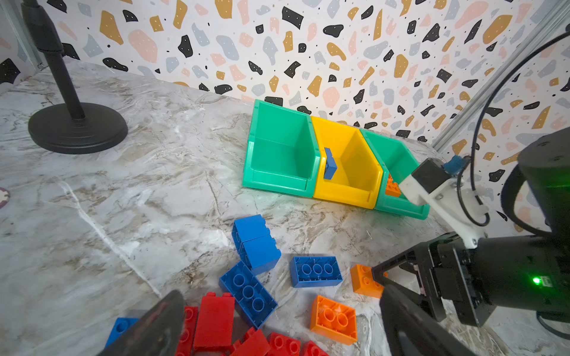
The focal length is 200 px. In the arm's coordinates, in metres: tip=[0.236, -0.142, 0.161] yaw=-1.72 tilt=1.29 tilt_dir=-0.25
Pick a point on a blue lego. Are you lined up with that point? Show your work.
Blue lego: pixel (256, 303)
Where the gripper would land if lowered vertically: (238, 348)
Gap right in the picture ≈ 0.015 m
Gap up in the picture ≈ 0.039 m
Picture right, in the arm's axes = (cos(yaw), sin(yaw)) = (cos(-1.72), sin(-1.72)) = (-0.149, -0.989)
Picture up, in the arm's axes = (-sin(yaw), cos(yaw)) = (0.989, -0.149)
Move = gap right · picture right + gap up · picture up = 0.015 · (-0.149, -0.989) + 0.039 · (0.989, -0.149) = (0.036, -0.021) m
Goal = tip + move = (0.236, -0.142) + (0.036, -0.021) = (0.272, -0.163) m
Length of the move = √(0.036² + (-0.021)²) = 0.042 m
Lined up (within 0.02 m)? 0.042 ≥ 0.02, so no
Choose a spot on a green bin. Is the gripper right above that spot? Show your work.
Green bin: pixel (283, 153)
Where the gripper would land if lowered vertically: (238, 348)
Gap right in the picture ≈ 0.054 m
Gap up in the picture ≈ 0.328 m
Picture right, in the arm's axes = (cos(yaw), sin(yaw)) = (cos(-1.72), sin(-1.72)) = (-0.149, -0.989)
Picture up, in the arm's axes = (-sin(yaw), cos(yaw)) = (0.989, -0.149)
Move = gap right · picture right + gap up · picture up = 0.054 · (-0.149, -0.989) + 0.328 · (0.989, -0.149) = (0.316, -0.102) m
Goal = tip + move = (0.236, -0.142) + (0.316, -0.102) = (0.552, -0.244) m
Length of the move = √(0.316² + (-0.102)²) = 0.332 m
Lined up (within 0.02 m)? 0.332 ≥ 0.02, so no
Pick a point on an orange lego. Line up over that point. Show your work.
Orange lego: pixel (333, 316)
Where the gripper would land if lowered vertically: (238, 348)
Gap right in the picture ≈ 0.101 m
Gap up in the picture ≈ 0.031 m
Picture right, in the arm's axes = (cos(yaw), sin(yaw)) = (cos(-1.72), sin(-1.72)) = (-0.149, -0.989)
Picture up, in the arm's axes = (-sin(yaw), cos(yaw)) = (0.989, -0.149)
Move = gap right · picture right + gap up · picture up = 0.101 · (-0.149, -0.989) + 0.031 · (0.989, -0.149) = (0.016, -0.105) m
Goal = tip + move = (0.236, -0.142) + (0.016, -0.105) = (0.252, -0.247) m
Length of the move = √(0.016² + (-0.105)²) = 0.106 m
Lined up before moving (within 0.02 m)? 0.106 ≥ 0.02, so no
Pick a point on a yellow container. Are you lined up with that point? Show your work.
Yellow container: pixel (355, 178)
Where the gripper would land if lowered vertically: (238, 348)
Gap right in the picture ≈ 0.204 m
Gap up in the picture ≈ 0.278 m
Picture right, in the arm's axes = (cos(yaw), sin(yaw)) = (cos(-1.72), sin(-1.72)) = (-0.149, -0.989)
Picture up, in the arm's axes = (-sin(yaw), cos(yaw)) = (0.989, -0.149)
Move = gap right · picture right + gap up · picture up = 0.204 · (-0.149, -0.989) + 0.278 · (0.989, -0.149) = (0.245, -0.243) m
Goal = tip + move = (0.236, -0.142) + (0.245, -0.243) = (0.481, -0.385) m
Length of the move = √(0.245² + (-0.243)²) = 0.345 m
Lined up (within 0.02 m)? 0.345 ≥ 0.02, so no
